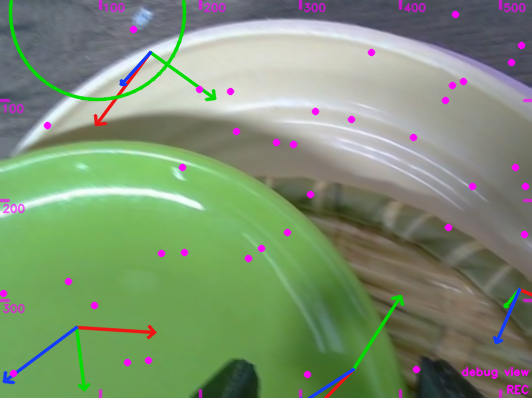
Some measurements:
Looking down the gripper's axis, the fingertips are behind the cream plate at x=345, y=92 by 0.032 metres.
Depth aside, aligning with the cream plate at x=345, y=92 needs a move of 0.001 metres to the right and 0.054 metres up.
